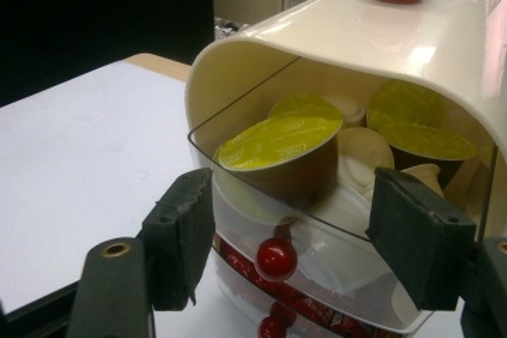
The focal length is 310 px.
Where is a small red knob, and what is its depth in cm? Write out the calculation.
Location: (276, 258)
Edges: (254, 260), (296, 260)
Size in the image = 296 − 254 = 42 px
Real size ≈ 1.3 cm
Depth = focal length × real size / size in the image = 310 × 1.3 / 42 = 9.6 cm
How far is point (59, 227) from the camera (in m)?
0.30
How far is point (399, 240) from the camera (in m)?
0.08
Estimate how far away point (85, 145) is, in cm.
39.0
